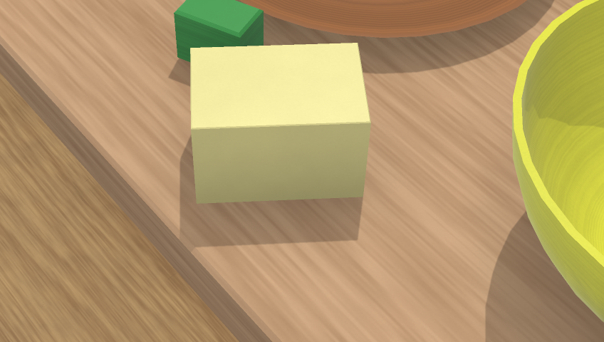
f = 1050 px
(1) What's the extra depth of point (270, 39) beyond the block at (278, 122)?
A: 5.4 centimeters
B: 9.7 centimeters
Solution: B
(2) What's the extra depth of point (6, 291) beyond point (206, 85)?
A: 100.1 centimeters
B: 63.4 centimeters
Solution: A
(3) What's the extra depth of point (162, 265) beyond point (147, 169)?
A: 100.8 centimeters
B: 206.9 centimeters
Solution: A
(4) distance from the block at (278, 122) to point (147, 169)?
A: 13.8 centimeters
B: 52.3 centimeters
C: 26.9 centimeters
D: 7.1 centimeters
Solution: D
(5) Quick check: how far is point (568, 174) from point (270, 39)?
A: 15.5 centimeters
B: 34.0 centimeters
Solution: A
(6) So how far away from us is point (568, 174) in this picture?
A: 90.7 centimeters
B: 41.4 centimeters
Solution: B
